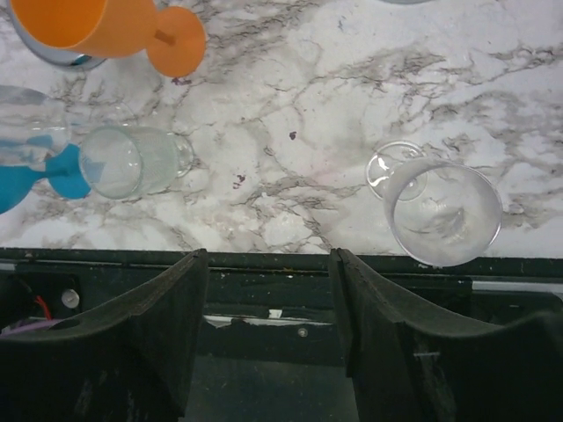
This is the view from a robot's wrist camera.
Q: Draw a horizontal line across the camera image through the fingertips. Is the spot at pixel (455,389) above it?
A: No.
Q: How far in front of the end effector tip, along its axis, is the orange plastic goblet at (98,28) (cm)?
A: Approx. 17.1 cm.
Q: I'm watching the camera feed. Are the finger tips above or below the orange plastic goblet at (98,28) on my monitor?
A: The finger tips appear below the orange plastic goblet at (98,28) in the image.
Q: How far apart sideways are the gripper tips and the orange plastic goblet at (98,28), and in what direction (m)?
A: That's 0.122 m to the left.
